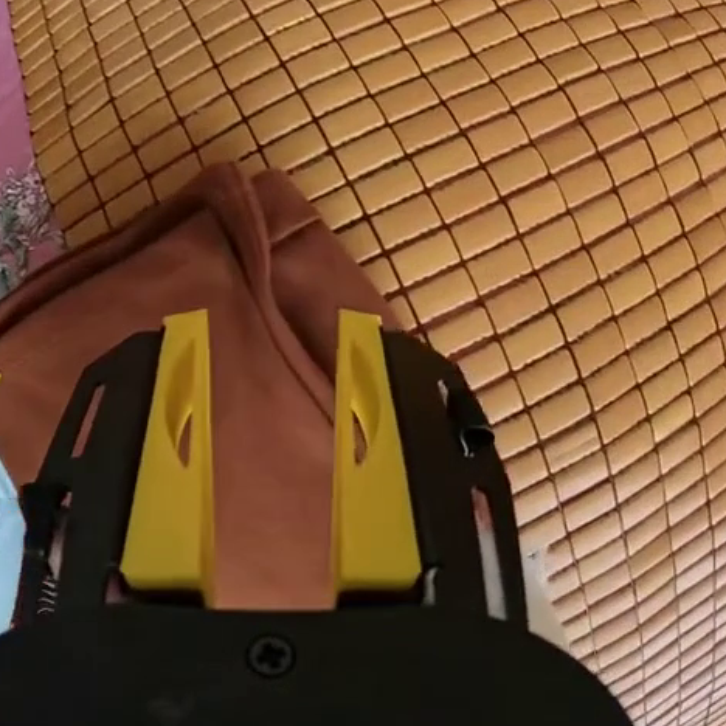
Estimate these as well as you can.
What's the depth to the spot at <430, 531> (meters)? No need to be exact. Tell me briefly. Somewhere near 0.07 m.
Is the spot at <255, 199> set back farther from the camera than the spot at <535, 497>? nope
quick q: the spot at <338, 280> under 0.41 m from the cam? yep
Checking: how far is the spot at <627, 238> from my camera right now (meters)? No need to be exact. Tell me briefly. Roughly 0.26 m from the viewpoint.
